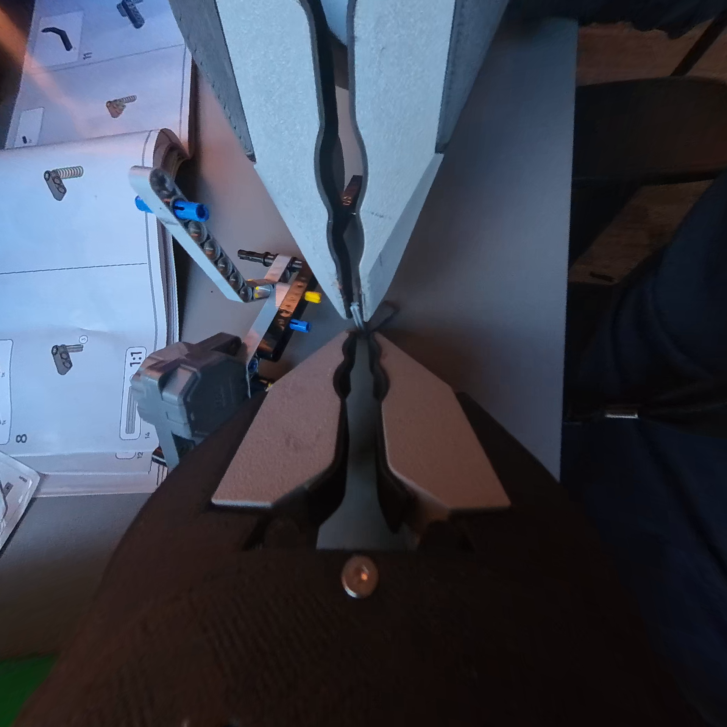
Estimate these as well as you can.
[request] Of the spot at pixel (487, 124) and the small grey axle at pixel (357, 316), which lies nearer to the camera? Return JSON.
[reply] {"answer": "small grey axle at pixel (357, 316)"}
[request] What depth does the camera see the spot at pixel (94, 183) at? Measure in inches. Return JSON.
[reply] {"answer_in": 6.2}
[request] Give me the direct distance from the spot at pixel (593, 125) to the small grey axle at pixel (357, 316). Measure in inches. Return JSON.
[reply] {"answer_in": 11.4}
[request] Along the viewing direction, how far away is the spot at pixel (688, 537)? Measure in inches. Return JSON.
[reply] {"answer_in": 5.7}
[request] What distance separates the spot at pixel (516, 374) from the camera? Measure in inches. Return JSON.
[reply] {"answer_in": 5.7}
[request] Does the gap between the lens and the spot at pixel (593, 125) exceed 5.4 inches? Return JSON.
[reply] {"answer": true}
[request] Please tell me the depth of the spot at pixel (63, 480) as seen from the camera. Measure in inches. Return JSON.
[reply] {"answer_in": 5.9}
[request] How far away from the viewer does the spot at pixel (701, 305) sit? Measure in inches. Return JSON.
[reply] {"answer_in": 6.3}
